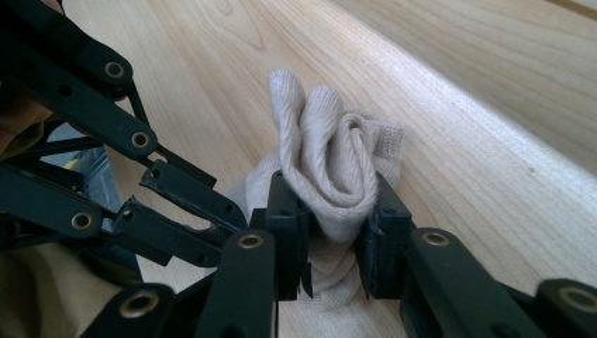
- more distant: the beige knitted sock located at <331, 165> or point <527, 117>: point <527, 117>
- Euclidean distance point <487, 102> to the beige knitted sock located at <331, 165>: 0.071 metres
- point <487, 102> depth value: 0.112 metres
